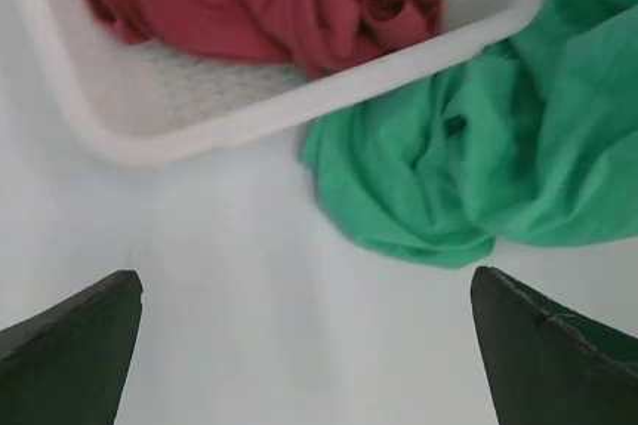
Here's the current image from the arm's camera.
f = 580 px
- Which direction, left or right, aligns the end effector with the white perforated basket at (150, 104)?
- Left.
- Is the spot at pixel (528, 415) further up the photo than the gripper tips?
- No.
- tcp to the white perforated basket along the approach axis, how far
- Roughly 8.3 in.
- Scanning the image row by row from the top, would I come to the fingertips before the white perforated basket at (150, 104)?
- No.
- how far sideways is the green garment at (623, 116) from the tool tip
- 6.2 in right.
